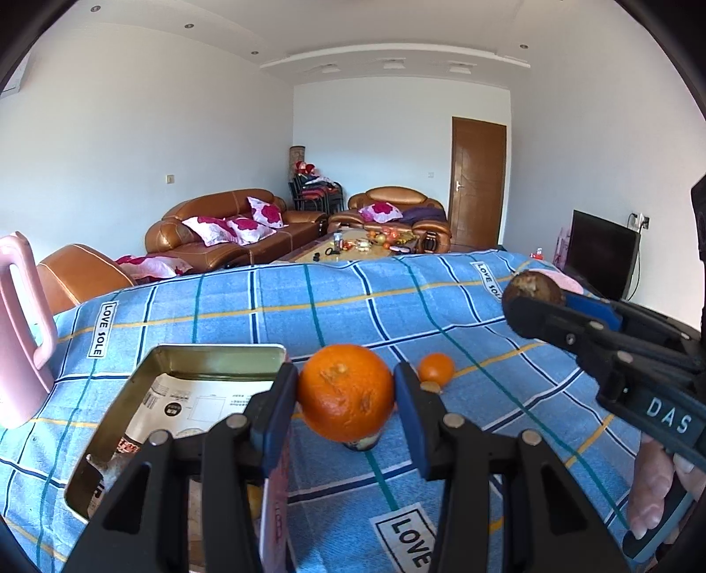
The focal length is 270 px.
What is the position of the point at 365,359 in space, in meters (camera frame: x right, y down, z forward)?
(0.009, 0.025, 0.116)

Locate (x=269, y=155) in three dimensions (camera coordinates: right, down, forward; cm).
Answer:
(-110.1, -214.8, 343.3)

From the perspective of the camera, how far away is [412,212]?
3270 mm

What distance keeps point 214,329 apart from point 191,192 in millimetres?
2753

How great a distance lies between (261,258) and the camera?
2.228 m

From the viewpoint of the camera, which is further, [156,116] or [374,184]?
[374,184]

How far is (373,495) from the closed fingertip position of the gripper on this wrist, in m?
0.104

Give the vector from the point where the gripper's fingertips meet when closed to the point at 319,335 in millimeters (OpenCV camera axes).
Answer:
(-31, 7, 196)

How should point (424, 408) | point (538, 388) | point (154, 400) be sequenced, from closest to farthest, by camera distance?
point (424, 408), point (154, 400), point (538, 388)

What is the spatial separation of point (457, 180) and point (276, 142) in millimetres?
2829

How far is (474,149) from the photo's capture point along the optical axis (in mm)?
3277

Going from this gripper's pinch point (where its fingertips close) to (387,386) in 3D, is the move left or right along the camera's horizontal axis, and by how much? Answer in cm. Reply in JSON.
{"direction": "right", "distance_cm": 1.8}

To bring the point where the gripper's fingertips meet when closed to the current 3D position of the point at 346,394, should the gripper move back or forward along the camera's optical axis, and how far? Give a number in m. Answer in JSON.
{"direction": "back", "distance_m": 0.026}

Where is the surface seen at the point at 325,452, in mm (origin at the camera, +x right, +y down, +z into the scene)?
(-15, 118, 188)

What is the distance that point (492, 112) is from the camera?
9.528ft

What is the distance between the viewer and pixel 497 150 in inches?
124.30

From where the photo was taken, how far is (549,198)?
2308 mm

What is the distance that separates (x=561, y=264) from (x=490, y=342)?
6.632 ft

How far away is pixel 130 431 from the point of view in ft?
0.524

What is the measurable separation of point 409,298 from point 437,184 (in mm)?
3941

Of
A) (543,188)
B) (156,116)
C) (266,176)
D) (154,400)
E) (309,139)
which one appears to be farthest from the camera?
(309,139)

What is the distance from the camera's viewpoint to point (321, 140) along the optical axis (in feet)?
12.492

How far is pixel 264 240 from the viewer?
2372 millimetres

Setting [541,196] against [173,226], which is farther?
[541,196]

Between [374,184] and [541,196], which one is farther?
[374,184]

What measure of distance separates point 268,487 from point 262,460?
7.8cm

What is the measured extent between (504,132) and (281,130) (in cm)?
349.1
